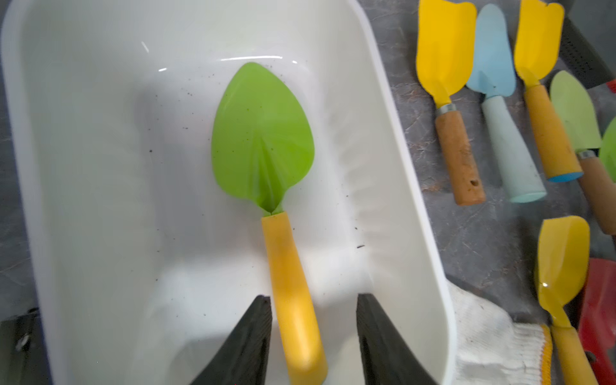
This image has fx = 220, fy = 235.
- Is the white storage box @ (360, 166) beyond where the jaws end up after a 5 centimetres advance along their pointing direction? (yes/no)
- yes
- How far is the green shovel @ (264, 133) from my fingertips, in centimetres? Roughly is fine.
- roughly 10 centimetres
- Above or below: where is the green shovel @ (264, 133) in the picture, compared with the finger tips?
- above
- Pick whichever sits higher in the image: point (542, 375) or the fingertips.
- the fingertips
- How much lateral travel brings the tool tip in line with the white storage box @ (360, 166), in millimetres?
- right: 35 millimetres
